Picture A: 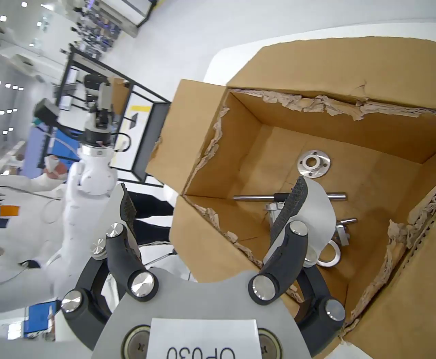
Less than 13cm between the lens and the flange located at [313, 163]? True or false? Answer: False.
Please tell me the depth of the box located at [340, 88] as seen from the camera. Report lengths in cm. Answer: Estimated at 18.0cm.
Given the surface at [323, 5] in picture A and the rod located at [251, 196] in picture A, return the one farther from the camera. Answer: It would be the surface at [323, 5] in picture A.
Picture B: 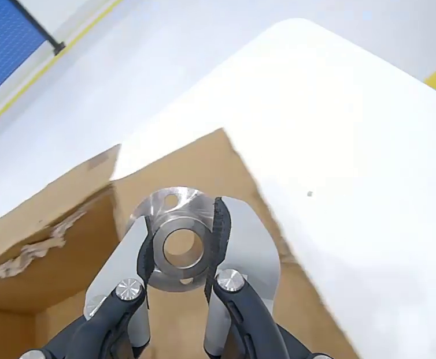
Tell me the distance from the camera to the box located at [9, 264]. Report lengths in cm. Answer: Roughly 29.7cm from the viewpoint.
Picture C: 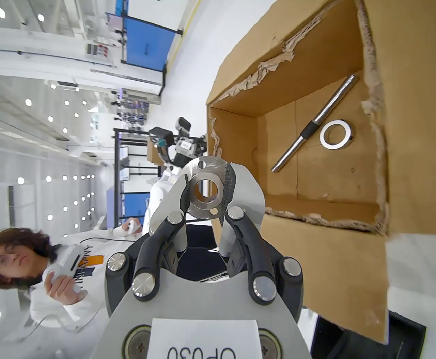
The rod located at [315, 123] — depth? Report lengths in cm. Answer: It's roughly 30.2cm from the lens.
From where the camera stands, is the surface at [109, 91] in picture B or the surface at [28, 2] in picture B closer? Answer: The surface at [109, 91] in picture B.
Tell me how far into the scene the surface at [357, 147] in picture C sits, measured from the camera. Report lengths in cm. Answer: 25.1cm or so.
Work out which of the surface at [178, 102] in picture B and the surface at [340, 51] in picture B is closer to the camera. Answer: The surface at [340, 51] in picture B sits closer.
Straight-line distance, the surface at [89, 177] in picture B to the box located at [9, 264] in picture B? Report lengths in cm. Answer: 14.4cm
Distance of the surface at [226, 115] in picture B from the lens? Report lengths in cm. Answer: I'd estimate 48.6cm.
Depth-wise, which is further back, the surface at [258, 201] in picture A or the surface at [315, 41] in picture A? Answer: the surface at [258, 201] in picture A
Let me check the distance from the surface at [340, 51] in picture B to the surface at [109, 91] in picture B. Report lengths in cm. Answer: Best guess: 169.2cm.
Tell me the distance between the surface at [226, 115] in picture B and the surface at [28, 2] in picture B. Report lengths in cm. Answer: Best guess: 258.2cm.
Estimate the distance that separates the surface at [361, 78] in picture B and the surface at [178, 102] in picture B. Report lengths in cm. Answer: That's roughly 31.0cm.
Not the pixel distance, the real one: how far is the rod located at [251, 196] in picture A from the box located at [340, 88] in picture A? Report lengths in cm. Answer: It comes to 26.8cm.
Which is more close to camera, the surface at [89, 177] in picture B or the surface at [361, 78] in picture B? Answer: Going with the surface at [89, 177] in picture B.
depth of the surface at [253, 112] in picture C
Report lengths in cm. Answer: I'd estimate 40.9cm.
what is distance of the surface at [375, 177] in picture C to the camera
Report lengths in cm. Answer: It's 23.0cm away.
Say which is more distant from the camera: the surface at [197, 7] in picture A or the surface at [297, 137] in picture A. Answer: The surface at [197, 7] in picture A is further.
